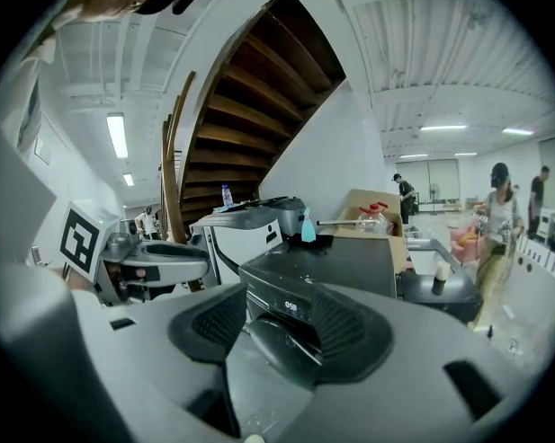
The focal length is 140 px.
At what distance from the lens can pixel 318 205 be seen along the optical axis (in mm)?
1733

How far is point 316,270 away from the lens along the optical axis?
0.489m

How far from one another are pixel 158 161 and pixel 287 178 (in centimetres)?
280.7

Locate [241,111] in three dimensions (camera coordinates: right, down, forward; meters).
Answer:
(-0.330, -0.994, 1.001)

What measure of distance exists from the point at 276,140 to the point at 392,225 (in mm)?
1674

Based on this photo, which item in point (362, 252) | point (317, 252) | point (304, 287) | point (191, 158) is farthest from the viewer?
point (191, 158)

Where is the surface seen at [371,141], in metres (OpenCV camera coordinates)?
(1.190, -0.996, 1.339)

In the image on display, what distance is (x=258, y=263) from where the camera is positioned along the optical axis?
24.00 inches

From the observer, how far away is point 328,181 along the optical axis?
1582 millimetres

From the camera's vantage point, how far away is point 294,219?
1452mm

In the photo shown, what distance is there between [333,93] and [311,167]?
0.993 m

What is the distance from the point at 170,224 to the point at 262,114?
1.591m

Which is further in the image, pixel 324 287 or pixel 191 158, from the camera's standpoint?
pixel 191 158

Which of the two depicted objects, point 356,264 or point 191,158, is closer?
point 356,264

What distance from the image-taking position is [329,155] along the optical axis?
58.26 inches

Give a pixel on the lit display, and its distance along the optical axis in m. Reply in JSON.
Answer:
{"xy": [290, 305], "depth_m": 0.394}

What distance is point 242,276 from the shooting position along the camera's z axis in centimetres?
57.0

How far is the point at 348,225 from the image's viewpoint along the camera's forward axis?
1.041 metres
